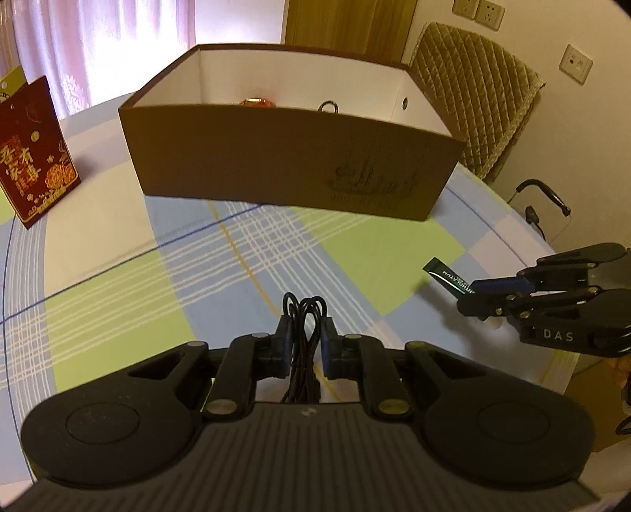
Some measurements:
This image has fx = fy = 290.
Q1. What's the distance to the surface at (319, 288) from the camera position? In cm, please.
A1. Somewhere near 26.4 cm.

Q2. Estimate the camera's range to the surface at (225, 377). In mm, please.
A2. Approximately 73 mm.

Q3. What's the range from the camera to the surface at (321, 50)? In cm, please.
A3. The surface at (321, 50) sits about 37.4 cm away.

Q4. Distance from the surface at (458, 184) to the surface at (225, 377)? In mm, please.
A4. Roughly 425 mm in a straight line.

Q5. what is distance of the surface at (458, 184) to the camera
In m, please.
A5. It's about 0.393 m away.

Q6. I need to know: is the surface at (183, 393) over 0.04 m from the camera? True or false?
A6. true

